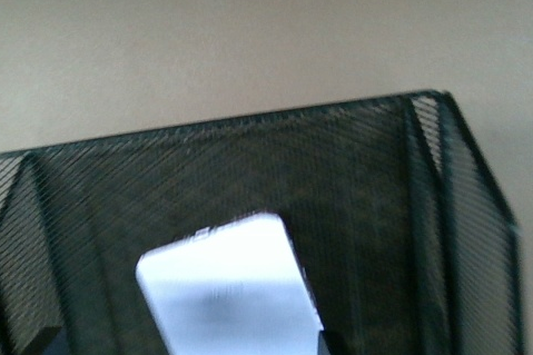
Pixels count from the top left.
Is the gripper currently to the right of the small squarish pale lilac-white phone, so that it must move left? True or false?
false
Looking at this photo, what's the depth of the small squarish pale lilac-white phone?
about 8.7 inches
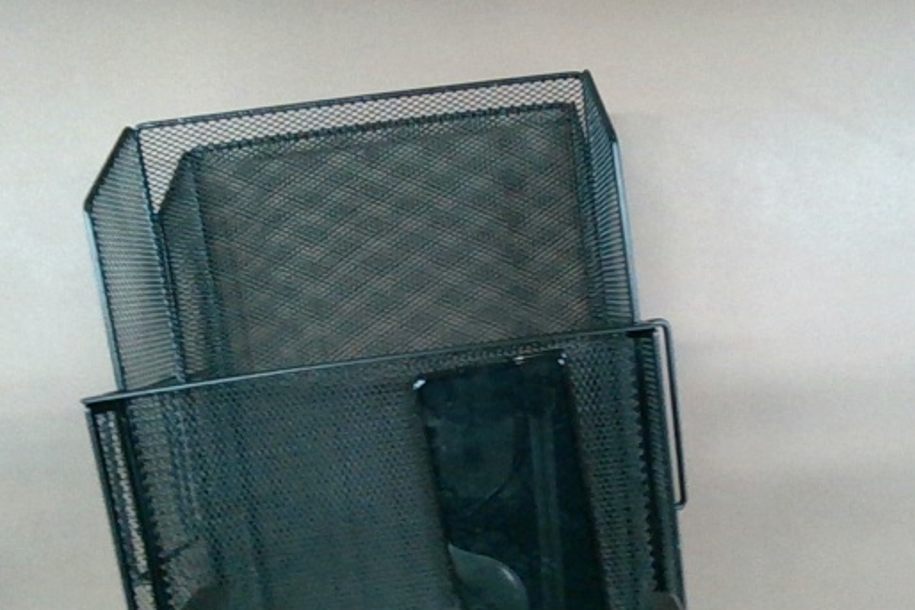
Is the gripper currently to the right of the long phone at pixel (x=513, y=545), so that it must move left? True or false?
false
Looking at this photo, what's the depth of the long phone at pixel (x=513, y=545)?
about 12.4 inches
